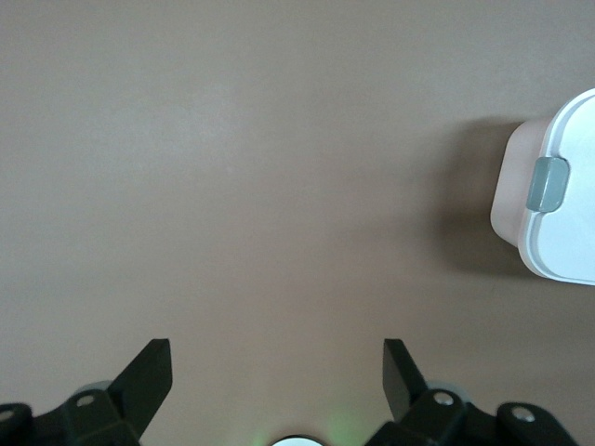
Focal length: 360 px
does the tool need to go right to center on the lid at (556, 239)
[A] Yes
[B] No
[A] Yes

From the tips of the fingers, how far forward along the approach axis is the lid at (556, 239)?
[A] 13.4 cm
[B] 28.0 cm
[C] 58.5 cm
[D] 6.4 cm
[B] 28.0 cm

